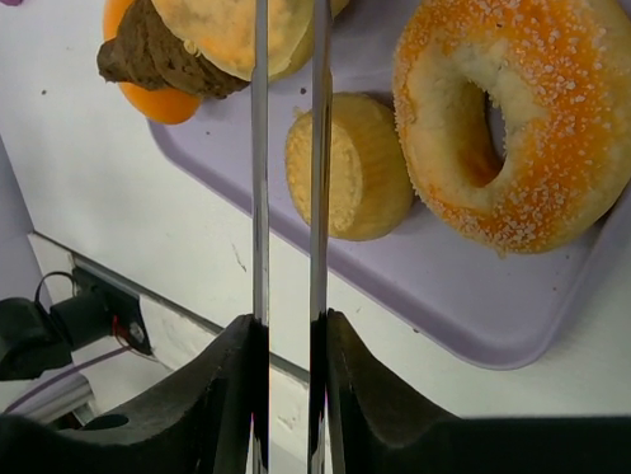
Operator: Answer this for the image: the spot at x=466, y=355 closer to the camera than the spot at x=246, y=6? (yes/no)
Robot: No
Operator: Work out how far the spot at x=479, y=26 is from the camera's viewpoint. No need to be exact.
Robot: Approximately 6 inches
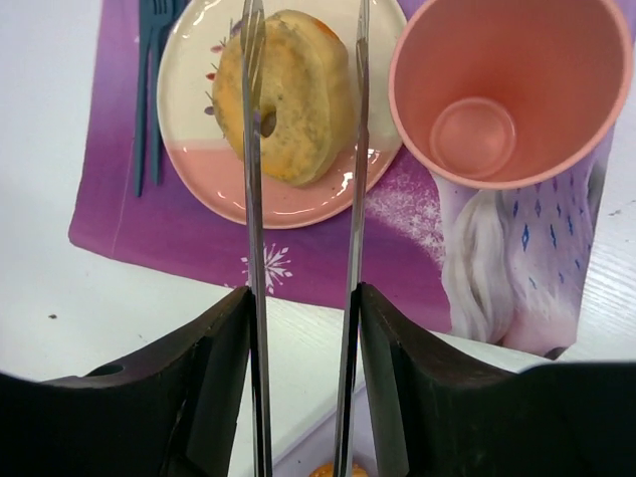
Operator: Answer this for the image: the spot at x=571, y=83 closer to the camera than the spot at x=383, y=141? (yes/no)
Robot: Yes
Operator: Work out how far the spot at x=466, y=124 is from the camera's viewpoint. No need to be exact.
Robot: Approximately 10 inches
